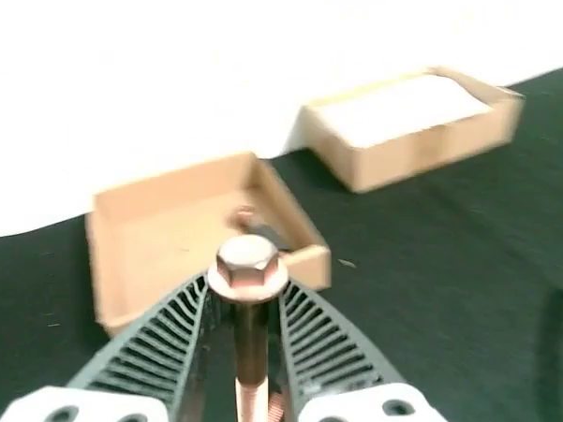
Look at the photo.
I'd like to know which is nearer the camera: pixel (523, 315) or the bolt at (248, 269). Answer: bolt at (248, 269)
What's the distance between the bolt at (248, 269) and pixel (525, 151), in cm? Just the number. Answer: 41.6
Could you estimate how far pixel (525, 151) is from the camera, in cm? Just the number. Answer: 42.8
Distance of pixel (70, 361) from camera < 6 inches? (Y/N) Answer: N
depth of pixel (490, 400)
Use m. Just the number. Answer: 0.247
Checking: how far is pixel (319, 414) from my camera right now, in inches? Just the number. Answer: 2.9
